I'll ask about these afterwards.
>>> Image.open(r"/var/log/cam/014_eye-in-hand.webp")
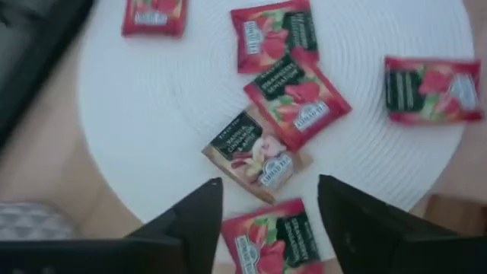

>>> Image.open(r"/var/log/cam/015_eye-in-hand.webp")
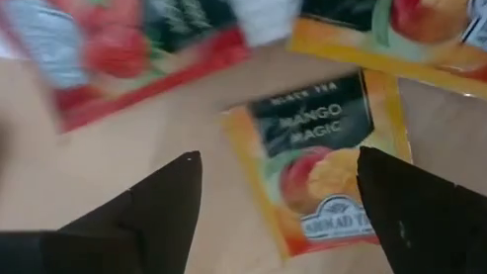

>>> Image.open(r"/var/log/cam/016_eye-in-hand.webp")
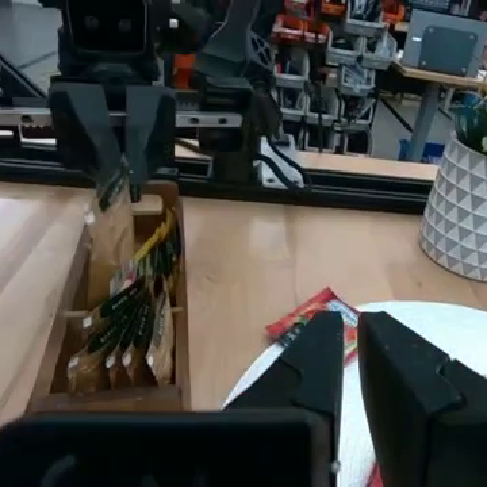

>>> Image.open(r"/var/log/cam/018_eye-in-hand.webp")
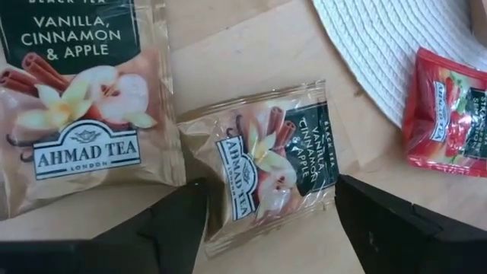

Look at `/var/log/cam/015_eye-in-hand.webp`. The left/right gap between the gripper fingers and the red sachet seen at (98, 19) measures 55mm left.
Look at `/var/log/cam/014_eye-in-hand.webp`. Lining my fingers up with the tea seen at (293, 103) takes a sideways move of 31mm right.
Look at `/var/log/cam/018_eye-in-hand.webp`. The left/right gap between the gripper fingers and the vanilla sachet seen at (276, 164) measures 2mm right.
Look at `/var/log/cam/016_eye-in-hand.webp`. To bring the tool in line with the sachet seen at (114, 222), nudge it left.
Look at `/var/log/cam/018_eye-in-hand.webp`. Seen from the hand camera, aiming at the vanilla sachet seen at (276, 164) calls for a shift up.
